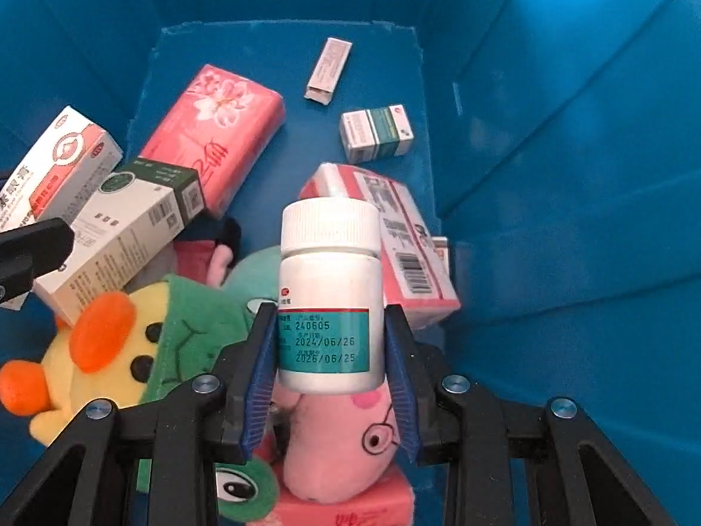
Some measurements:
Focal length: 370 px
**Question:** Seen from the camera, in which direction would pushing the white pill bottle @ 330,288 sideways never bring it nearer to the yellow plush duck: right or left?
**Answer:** Right

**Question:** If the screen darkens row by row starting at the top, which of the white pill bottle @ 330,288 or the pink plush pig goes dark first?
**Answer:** The white pill bottle

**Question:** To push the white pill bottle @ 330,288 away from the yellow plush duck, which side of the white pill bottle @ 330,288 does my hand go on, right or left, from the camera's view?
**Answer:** Left

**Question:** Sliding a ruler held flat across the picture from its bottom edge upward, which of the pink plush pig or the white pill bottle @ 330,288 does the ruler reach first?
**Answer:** The pink plush pig

